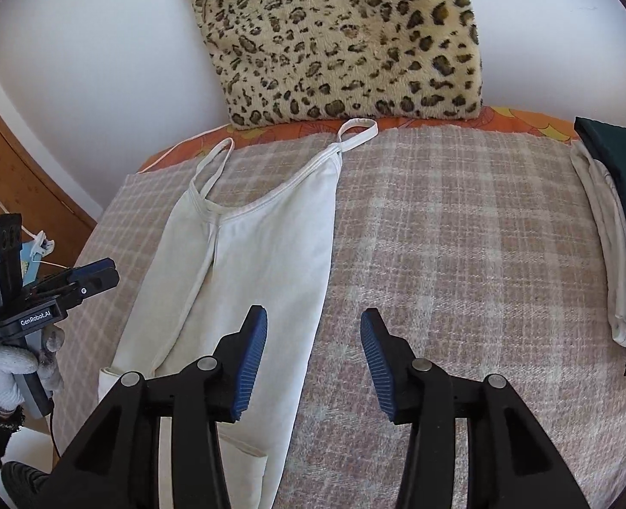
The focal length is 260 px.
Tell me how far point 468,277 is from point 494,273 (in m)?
0.022

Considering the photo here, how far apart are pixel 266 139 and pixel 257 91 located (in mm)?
76

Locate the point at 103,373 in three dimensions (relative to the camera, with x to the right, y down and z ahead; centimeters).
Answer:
(-24.0, 13.9, 21.0)

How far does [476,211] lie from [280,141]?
244mm

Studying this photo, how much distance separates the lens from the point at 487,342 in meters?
0.147

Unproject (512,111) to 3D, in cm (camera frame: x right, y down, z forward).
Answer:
(26.8, -18.9, 24.0)

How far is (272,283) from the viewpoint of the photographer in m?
0.212

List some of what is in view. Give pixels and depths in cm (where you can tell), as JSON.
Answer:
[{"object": "blanket", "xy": [460, 255], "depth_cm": 18.2}, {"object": "wooden nightstand", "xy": [22, 169]}]

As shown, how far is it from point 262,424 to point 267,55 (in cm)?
39.6

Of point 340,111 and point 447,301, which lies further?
point 340,111

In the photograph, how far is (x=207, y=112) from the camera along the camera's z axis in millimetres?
459

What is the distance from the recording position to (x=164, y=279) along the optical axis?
0.252 m

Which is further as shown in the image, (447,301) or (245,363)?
(447,301)

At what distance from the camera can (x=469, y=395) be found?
0.064 metres

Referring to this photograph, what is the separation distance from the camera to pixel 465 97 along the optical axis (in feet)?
0.720

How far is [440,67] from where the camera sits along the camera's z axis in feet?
0.673

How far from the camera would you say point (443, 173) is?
22.0 cm

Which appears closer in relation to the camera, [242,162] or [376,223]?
[376,223]
